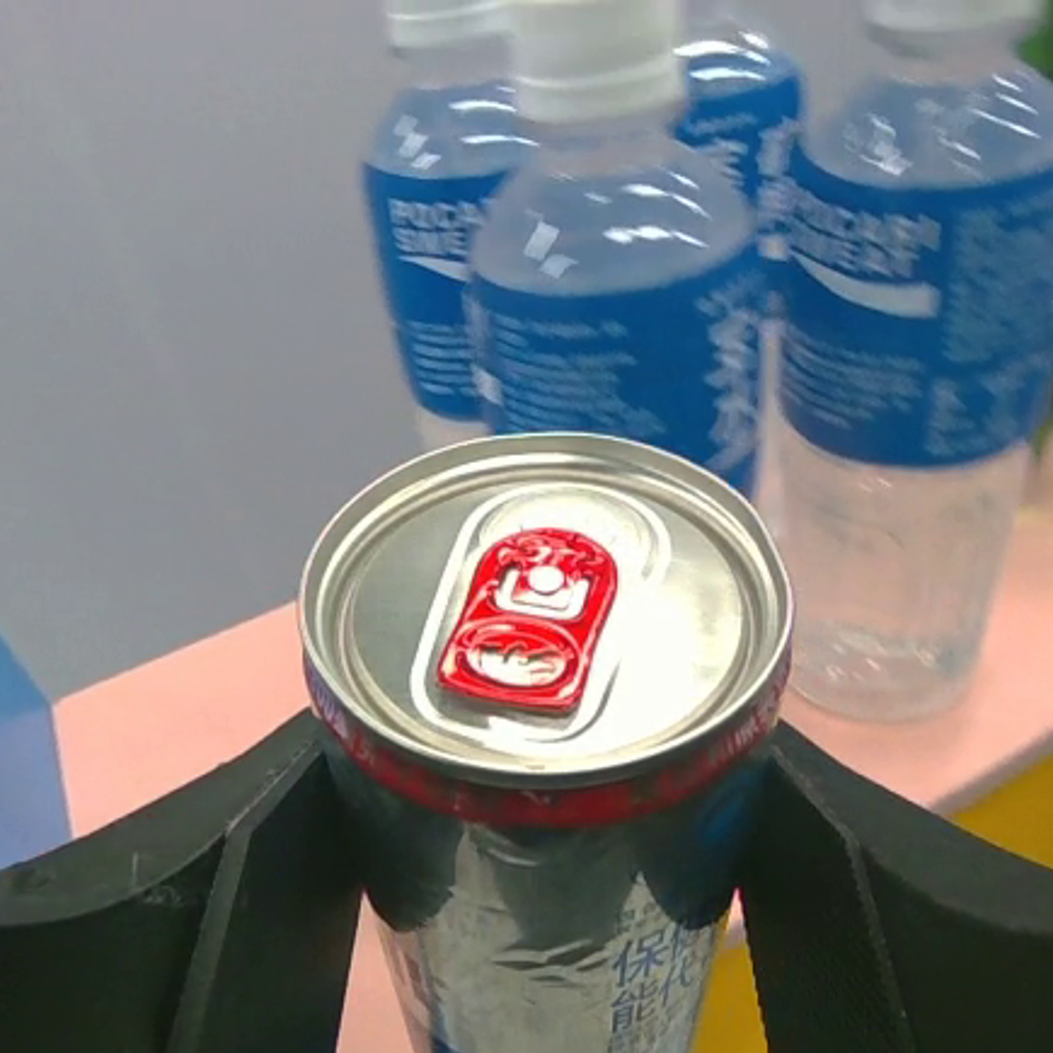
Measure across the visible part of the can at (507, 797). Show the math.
Actual size: about 4.5 cm
Opposite edges: (342, 797), (754, 797)
Size in the image = 754 - 342 = 412 px
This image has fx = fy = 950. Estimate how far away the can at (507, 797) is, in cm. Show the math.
Distance from the camera = focal length * actual size / size in the image = 950 * 4.5 / 412 = 10.4 cm
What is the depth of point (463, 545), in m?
0.105
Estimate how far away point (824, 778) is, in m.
0.102
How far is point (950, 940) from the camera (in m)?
0.061
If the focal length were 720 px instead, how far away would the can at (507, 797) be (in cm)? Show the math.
Distance from the camera = focal length * actual size / size in the image = 720 * 4.5 / 412 = 7.9 cm
